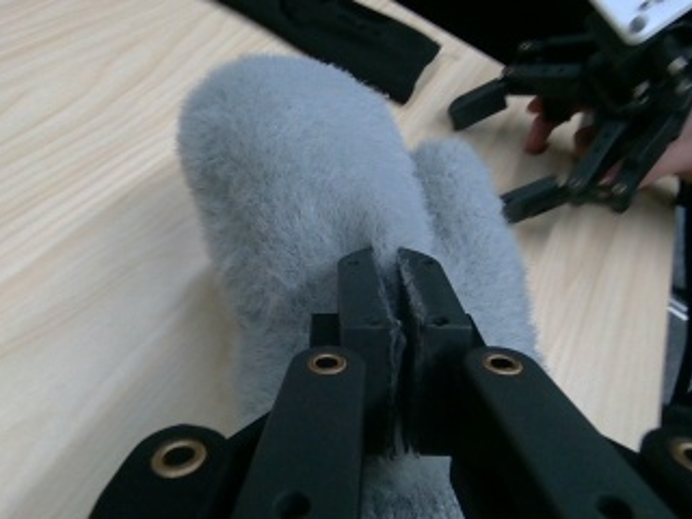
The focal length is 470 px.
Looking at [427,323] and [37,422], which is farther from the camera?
[37,422]

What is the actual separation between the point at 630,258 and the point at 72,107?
0.36 m

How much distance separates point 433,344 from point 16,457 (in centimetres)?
16.0

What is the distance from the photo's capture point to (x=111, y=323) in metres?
0.19

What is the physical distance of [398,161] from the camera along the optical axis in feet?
0.50

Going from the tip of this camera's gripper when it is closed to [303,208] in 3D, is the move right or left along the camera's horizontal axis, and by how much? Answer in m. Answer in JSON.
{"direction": "left", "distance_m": 0.021}

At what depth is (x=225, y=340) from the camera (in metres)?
0.20

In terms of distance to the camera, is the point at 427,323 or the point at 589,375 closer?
the point at 427,323

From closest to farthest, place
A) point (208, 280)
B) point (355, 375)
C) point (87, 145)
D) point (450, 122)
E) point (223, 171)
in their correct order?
point (355, 375) < point (223, 171) < point (208, 280) < point (87, 145) < point (450, 122)

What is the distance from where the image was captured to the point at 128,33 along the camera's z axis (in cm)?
29.9

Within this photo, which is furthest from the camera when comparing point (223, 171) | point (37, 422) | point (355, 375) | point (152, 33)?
point (152, 33)

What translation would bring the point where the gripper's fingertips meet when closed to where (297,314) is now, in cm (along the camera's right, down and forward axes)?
(-2.2, 0.7, 1.1)

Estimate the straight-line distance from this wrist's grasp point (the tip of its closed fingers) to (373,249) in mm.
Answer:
15

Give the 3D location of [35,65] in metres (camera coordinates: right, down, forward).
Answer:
(-0.175, -0.109, 0.262)

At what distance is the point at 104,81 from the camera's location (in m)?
0.27

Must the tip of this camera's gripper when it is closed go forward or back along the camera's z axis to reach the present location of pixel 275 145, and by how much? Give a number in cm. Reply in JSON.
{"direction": "forward", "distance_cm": 2.5}

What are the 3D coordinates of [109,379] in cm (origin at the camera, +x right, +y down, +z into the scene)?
(-9.2, 4.7, 18.2)

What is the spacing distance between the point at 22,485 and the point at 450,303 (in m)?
0.16

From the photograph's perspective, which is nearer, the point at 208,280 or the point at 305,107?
the point at 305,107

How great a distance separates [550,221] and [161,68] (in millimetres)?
270

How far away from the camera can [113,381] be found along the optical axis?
18.2 cm

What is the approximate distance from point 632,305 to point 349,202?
24.2cm

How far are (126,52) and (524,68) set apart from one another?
256 mm

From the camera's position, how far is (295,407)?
63mm

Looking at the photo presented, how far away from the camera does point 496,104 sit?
1.070ft

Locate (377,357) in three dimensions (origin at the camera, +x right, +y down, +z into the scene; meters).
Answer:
(0.005, 0.017, 0.081)

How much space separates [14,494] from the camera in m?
0.15
